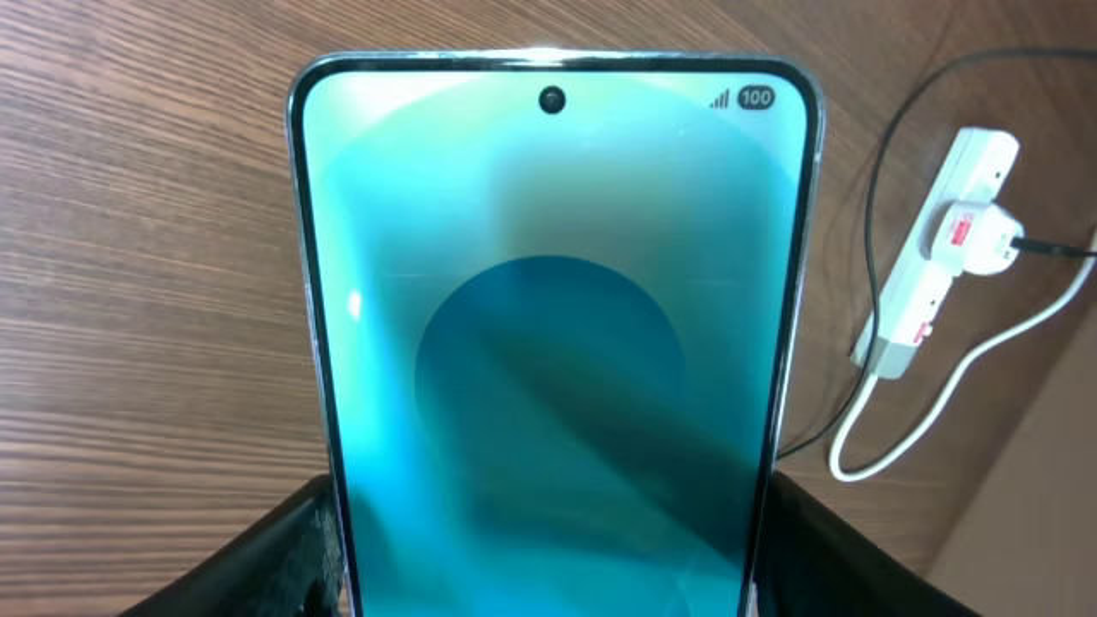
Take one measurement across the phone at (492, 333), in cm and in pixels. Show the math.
Actual span ≈ 7.1 cm
Opposite edges: (312, 333), (792, 333)
Span in the image = 792 − 312 = 480 px
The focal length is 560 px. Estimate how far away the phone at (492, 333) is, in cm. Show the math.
Distance = focal length × actual span / span in the image = 560 × 7.1 / 480 = 8.3 cm
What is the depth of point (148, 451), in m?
0.244
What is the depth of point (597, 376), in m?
0.084
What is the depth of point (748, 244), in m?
0.077
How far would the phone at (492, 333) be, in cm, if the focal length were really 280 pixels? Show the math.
Distance = focal length × actual span / span in the image = 280 × 7.1 / 480 = 4.1 cm
